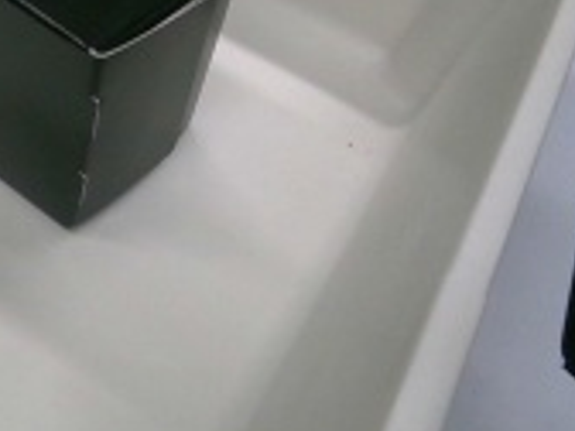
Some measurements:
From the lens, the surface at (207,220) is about 17.9 centimeters away.
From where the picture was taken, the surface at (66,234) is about 16.3 centimeters away.
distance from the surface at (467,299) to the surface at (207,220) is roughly 10.3 centimeters
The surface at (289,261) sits 18.0 centimeters from the camera.
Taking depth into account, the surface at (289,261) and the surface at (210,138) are 3.9 centimeters apart.
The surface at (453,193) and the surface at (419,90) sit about 11.5 centimeters from each other.
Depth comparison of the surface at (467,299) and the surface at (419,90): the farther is the surface at (419,90).
